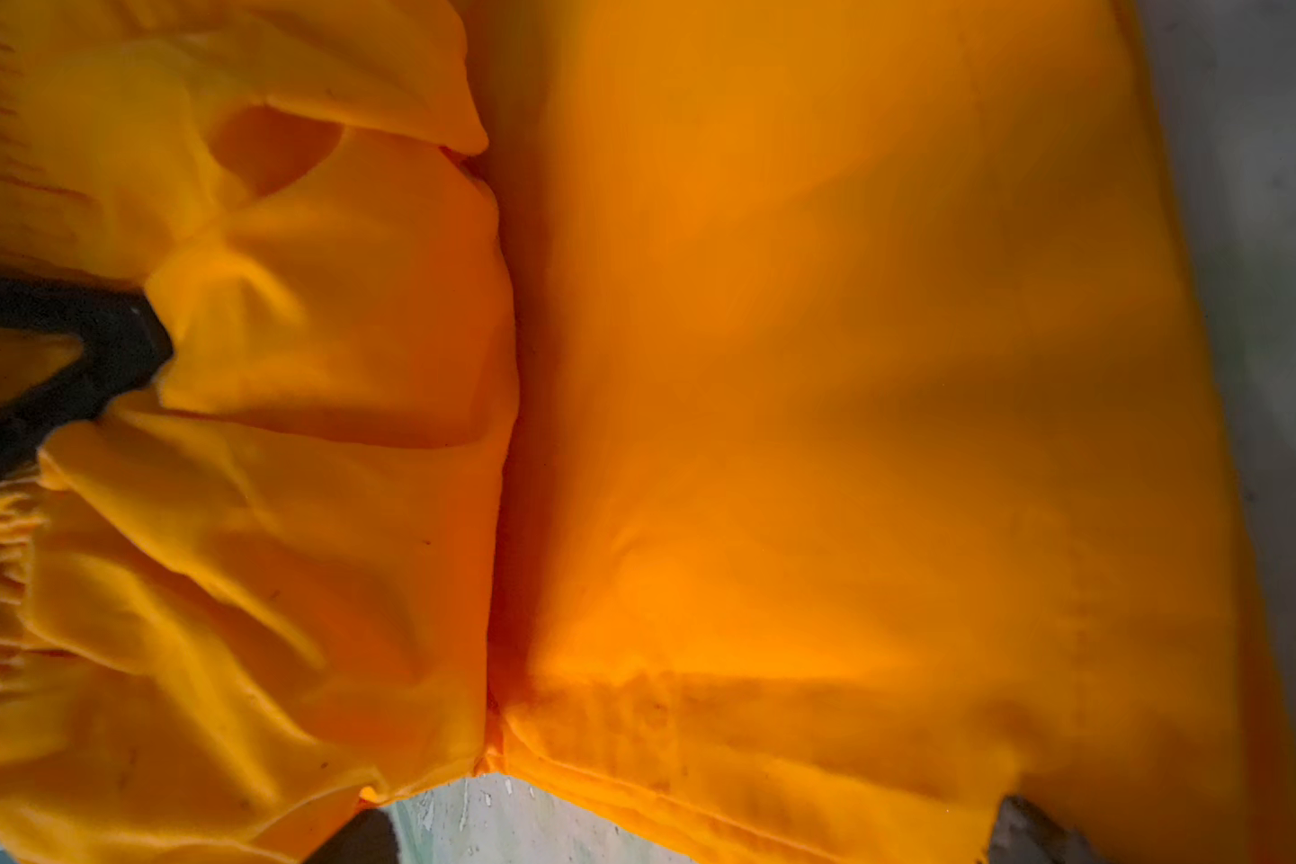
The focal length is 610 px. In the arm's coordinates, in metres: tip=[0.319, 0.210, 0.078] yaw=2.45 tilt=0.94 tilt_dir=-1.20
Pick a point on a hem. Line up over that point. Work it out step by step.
Hem: at (738, 811)
Going straight down, the gripper lands at: (837, 741)
Offset right in the image ≈ -0.023 m
Offset up in the image ≈ -0.022 m
Image right, in the arm's axes = (cos(yaw), sin(yaw)) = (cos(2.45), sin(2.45)) = (-0.770, 0.638)
Image up, in the arm's axes = (-sin(yaw), cos(yaw)) = (-0.638, -0.770)
Move = offset right × image right + offset up × image up = -0.023 × (-0.770, 0.638) + (-0.022) × (-0.638, -0.770) = (0.032, 0.002) m
Target = tip + move = (0.319, 0.210) + (0.032, 0.002) = (0.351, 0.212) m
Length of the move = √(0.032² + 0.002²) = 0.032 m
Lined up to begin with (within 0.02 m)? 0.032 ≥ 0.02, so no
